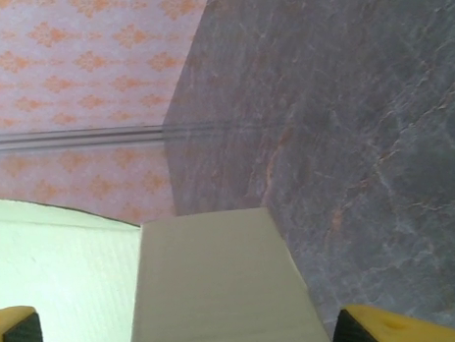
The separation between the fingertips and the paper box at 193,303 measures 0.3 inches.
